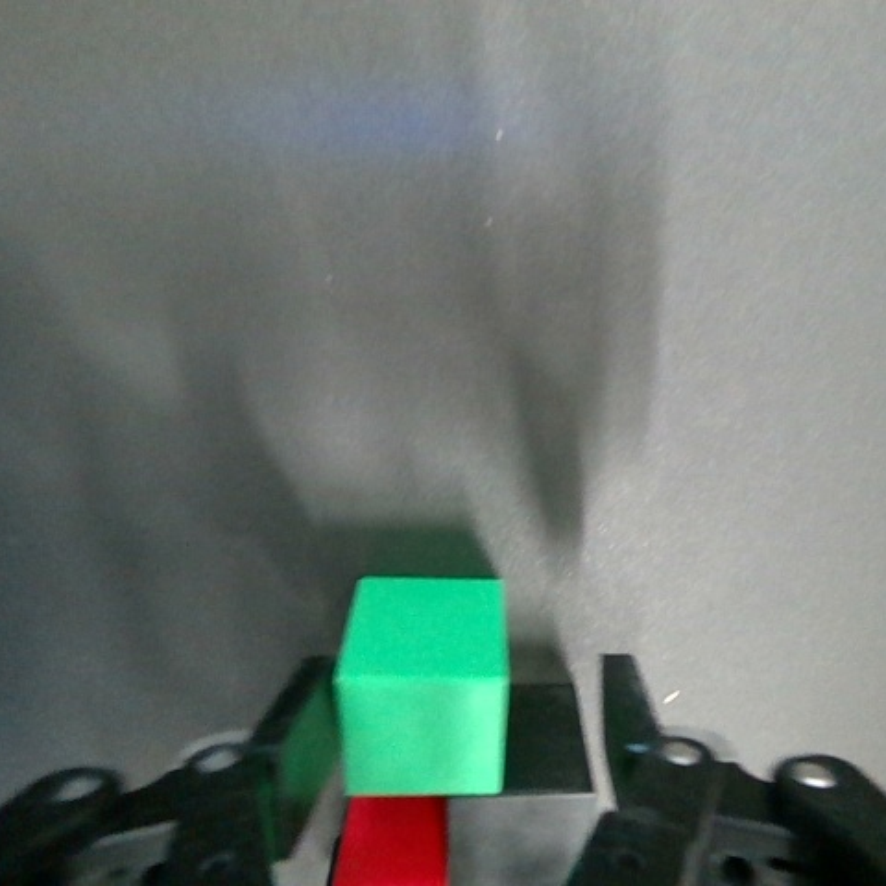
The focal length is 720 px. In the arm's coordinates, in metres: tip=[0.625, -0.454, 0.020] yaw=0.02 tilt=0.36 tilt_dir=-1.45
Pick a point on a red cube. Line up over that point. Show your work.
Red cube: at (395, 844)
Going straight down, the gripper lands at: (470, 721)
Error right in the picture ~ -0.015 m
Error up in the picture ~ -0.006 m
Picture right, in the arm's axes = (cos(yaw), sin(yaw)) = (cos(0.02), sin(0.02)) = (1.000, 0.020)
Picture up, in the arm's axes = (-sin(yaw), cos(yaw)) = (-0.020, 1.000)
Move = error right * picture right + error up * picture up = -0.015 * (1.000, 0.020) + (-0.006) * (-0.020, 1.000) = (-0.015, -0.006) m
Goal = tip + move = (0.625, -0.454) + (-0.015, -0.006) = (0.610, -0.460) m
Distance to move = sqrt((-0.015)**2 + (-0.006)**2) = 0.016 m
Lined up already (within 0.02 m)? 0.016 < 0.02, so yes
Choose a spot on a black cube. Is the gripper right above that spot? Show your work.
Black cube: at (536, 739)
Going straight down, the gripper lands at: (470, 721)
Error right in the picture ~ 0.015 m
Error up in the picture ~ 0.003 m
Picture right, in the arm's axes = (cos(yaw), sin(yaw)) = (cos(0.02), sin(0.02)) = (1.000, 0.020)
Picture up, in the arm's axes = (-sin(yaw), cos(yaw)) = (-0.020, 1.000)
Move = error right * picture right + error up * picture up = 0.015 * (1.000, 0.020) + 0.003 * (-0.020, 1.000) = (0.015, 0.003) m
Goal = tip + move = (0.625, -0.454) + (0.015, 0.003) = (0.640, -0.451) m
Distance to move = sqrt(0.015**2 + 0.003**2) = 0.015 m
Lined up (within 0.02 m)? 0.015 < 0.02, so yes
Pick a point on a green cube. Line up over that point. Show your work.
Green cube: at (423, 683)
Going straight down, the gripper lands at: (470, 721)
Error right in the picture ~ -0.006 m
Error up in the picture ~ 0.033 m
Picture right, in the arm's axes = (cos(yaw), sin(yaw)) = (cos(0.02), sin(0.02)) = (1.000, 0.020)
Picture up, in the arm's axes = (-sin(yaw), cos(yaw)) = (-0.020, 1.000)
Move = error right * picture right + error up * picture up = -0.006 * (1.000, 0.020) + 0.033 * (-0.020, 1.000) = (-0.007, 0.033) m
Goal = tip + move = (0.625, -0.454) + (-0.007, 0.033) = (0.618, -0.421) m
Distance to move = sqrt((-0.007)**2 + 0.033**2) = 0.034 m
Lined up already (within 0.02 m)? 0.034 >= 0.02, so no
